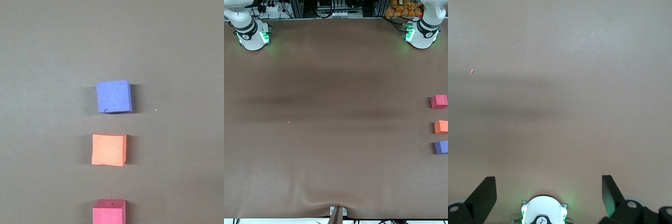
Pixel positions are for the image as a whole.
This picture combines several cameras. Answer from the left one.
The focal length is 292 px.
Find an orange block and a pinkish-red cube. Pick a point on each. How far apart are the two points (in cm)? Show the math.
Orange block: at (109, 149), depth ~ 56.4 cm
Pinkish-red cube: at (109, 217), depth ~ 58.2 cm
Gap across the image ~ 13.7 cm
Depth gap = 58.2 - 56.4 = 1.8 cm
Total distance = sqrt(gap across the image**2 + depth gap**2) = sqrt(13.7**2 + 1.8**2) = 13.8 cm
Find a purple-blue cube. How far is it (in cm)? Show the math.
Pixel: (113, 97)
Opposite edges: (97, 98), (131, 95)
Size in the image = sqrt((131 - 97)**2 + (98 - 95)**2) = 34 px
Real size ~ 6.5 cm
Distance from the camera = focal length * real size / size in the image = 292 * 6.5 / 34 = 55.8 cm
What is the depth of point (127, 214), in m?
0.641
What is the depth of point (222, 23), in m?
0.601
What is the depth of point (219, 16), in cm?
60.0
